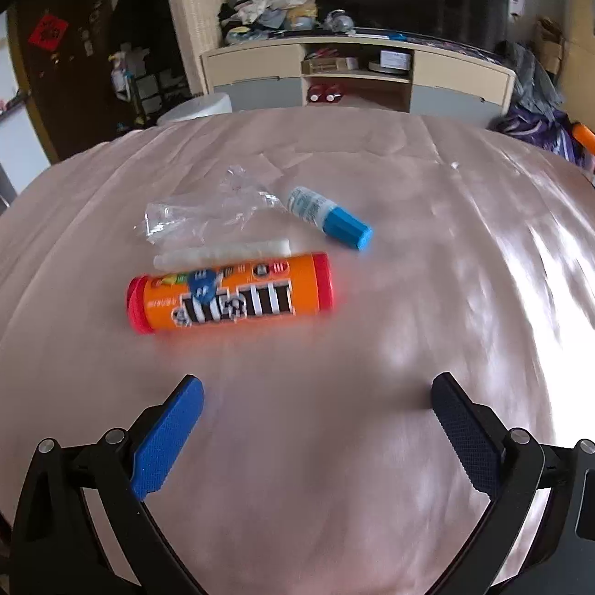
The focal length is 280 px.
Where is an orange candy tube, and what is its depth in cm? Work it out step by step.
Location: (233, 294)
Opposite edges: (226, 266), (232, 321)
Size in the image = √((232 − 226)² + (321 − 266)²) = 55 px
Physical size ≈ 2.5 cm
Depth = focal length × physical size / size in the image = 280 × 2.5 / 55 = 12.7 cm
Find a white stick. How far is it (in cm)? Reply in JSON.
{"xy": [224, 253], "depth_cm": 16.1}
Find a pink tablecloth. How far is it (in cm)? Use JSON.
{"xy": [408, 457], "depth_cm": 9.5}
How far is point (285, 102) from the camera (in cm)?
112.6
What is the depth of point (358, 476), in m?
0.093
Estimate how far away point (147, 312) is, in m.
0.116
